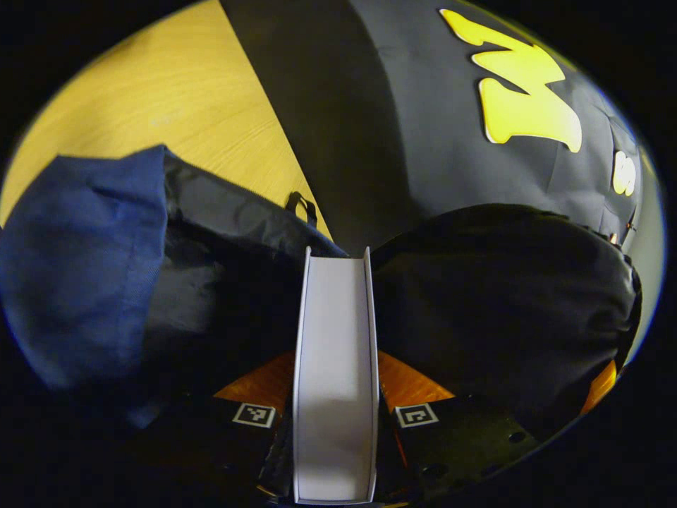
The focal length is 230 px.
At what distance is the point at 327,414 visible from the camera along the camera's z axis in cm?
7.6

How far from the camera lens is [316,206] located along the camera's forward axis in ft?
1.464

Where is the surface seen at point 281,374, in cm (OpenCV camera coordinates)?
(-2.9, 7.0, 9.8)

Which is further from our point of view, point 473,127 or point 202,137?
point 473,127

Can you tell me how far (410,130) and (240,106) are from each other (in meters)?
0.259

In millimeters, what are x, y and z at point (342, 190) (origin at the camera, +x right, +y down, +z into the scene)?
(8, -137, 416)

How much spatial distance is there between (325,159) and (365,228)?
179 mm

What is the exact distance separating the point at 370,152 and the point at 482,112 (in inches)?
9.02

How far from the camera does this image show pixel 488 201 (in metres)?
0.383

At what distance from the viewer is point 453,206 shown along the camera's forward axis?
1.309 feet

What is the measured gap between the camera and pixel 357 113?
288mm

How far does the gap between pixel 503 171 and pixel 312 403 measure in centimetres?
51.0

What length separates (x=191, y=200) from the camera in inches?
4.15

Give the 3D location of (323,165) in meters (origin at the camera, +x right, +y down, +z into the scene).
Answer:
(-0.027, -0.182, 0.381)

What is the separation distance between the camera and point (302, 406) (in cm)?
7.8

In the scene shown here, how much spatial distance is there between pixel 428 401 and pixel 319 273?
3.74 inches

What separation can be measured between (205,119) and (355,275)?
0.218 m

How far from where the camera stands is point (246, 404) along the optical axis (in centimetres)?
6.5

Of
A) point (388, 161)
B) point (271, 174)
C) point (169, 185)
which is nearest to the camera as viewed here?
point (169, 185)

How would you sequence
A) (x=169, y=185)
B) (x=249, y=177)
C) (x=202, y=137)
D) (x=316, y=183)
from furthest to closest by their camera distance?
(x=316, y=183)
(x=249, y=177)
(x=202, y=137)
(x=169, y=185)

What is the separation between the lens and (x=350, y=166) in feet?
1.228

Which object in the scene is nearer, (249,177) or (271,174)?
(249,177)
